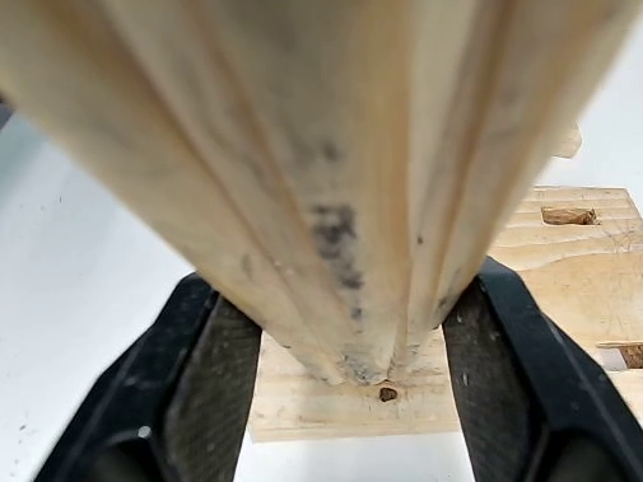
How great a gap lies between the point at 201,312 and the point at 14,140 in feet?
0.99

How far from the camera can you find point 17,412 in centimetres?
18.7

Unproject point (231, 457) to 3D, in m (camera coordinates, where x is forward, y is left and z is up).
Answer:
(0.070, 0.016, -0.039)

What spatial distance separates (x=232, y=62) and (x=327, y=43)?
1.1 cm

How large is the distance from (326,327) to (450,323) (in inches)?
1.03

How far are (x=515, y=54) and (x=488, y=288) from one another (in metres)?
0.04

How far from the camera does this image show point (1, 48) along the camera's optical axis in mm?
42

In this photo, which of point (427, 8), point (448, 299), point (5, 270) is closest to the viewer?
point (427, 8)

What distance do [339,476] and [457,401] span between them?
0.319 ft

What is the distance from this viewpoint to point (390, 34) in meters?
0.04

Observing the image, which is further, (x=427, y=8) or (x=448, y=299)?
(x=448, y=299)

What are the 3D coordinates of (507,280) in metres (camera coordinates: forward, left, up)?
(0.067, -0.033, -0.007)

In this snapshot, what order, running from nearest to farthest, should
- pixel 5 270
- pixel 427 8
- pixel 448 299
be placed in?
pixel 427 8
pixel 448 299
pixel 5 270

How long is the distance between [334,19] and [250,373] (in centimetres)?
6.3

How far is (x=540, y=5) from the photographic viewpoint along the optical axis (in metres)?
0.04

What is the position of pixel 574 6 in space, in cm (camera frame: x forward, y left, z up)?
(3.8, -2.6, 2.4)

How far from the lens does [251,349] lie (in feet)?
0.25

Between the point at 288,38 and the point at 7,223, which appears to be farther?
the point at 7,223

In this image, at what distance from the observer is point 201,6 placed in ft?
0.13

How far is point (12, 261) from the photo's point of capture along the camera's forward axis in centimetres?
23.0

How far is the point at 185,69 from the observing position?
4.3 cm

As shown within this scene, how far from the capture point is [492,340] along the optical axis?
61 millimetres

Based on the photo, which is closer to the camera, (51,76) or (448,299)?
(51,76)
